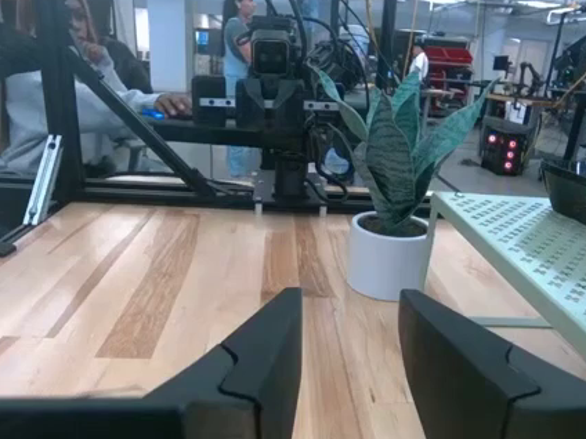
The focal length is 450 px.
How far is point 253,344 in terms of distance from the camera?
0.244 feet

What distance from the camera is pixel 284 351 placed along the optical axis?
7.4cm

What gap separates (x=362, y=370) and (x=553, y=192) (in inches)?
8.78

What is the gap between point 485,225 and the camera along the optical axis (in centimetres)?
33.5

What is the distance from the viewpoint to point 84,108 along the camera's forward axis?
73.3 centimetres

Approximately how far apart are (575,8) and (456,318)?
4843 mm

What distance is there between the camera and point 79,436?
0.118ft

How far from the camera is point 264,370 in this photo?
65 mm

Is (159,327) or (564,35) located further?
(564,35)

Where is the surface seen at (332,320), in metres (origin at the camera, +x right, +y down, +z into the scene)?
(0.040, 0.103, 0.449)

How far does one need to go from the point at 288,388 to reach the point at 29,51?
0.755 meters

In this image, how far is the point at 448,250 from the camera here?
642 millimetres

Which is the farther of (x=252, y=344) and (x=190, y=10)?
(x=190, y=10)

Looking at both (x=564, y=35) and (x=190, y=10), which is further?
(x=564, y=35)

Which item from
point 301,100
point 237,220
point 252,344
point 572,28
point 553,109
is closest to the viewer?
point 252,344

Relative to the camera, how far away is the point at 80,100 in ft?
2.374

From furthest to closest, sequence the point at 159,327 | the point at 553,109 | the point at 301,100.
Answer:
1. the point at 553,109
2. the point at 301,100
3. the point at 159,327

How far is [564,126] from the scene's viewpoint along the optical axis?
430.1cm

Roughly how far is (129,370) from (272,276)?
8.22 inches

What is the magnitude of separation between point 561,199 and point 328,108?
0.980 feet

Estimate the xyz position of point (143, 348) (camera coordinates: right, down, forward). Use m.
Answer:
(-0.130, 0.112, 0.389)

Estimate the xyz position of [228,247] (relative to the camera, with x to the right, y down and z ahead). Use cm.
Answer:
(-8.5, 3.8, 60.4)

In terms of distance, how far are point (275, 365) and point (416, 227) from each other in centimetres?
44.7
